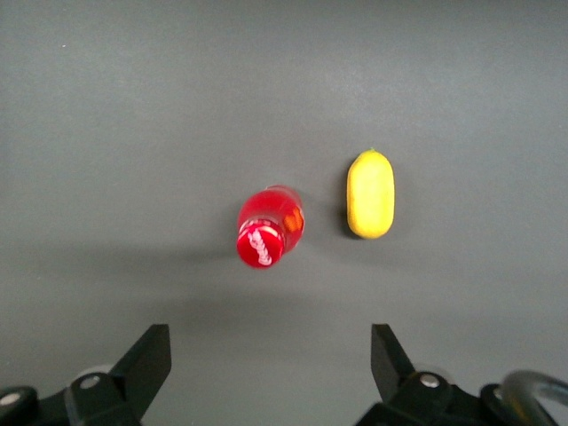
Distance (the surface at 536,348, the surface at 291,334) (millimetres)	282
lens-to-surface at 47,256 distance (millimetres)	382
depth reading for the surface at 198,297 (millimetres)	386
